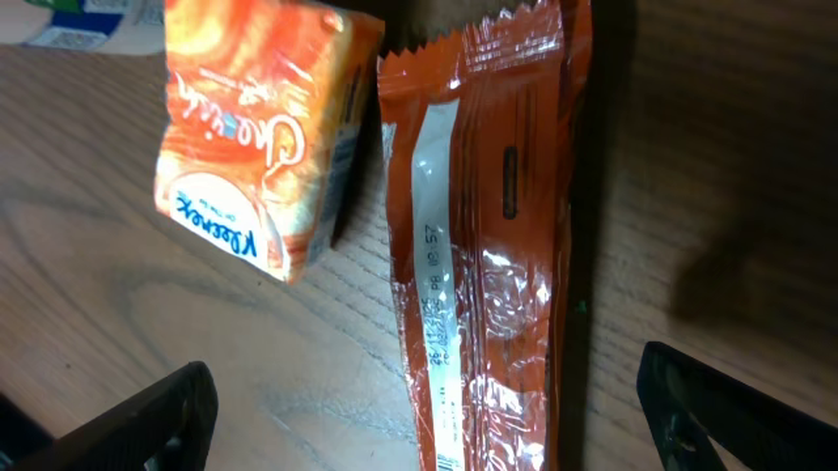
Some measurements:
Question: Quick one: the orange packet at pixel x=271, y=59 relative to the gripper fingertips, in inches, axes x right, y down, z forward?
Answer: (-1.3, -3.0, 0.2)

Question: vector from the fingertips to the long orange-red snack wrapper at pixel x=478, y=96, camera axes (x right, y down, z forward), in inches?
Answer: (0.5, -2.5, -0.2)

